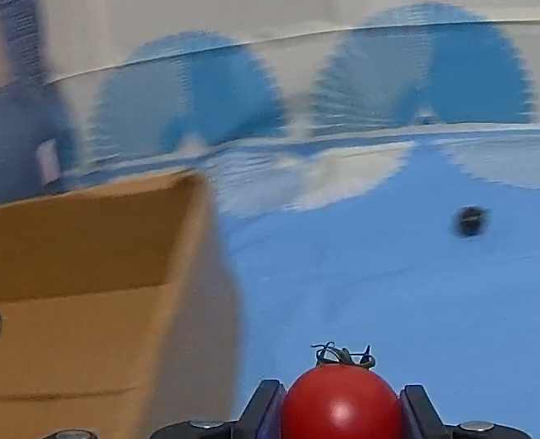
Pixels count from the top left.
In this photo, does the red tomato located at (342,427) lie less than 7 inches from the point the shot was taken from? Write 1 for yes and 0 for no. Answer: 1
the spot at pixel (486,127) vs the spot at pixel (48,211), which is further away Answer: The spot at pixel (486,127).
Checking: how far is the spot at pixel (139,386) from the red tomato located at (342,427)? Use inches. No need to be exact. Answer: Around 7 inches.
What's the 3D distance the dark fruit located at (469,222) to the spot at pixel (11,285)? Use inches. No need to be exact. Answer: Around 17 inches.
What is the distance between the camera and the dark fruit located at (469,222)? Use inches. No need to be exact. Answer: Around 21 inches.
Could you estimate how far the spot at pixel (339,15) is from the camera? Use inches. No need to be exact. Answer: Around 28 inches.
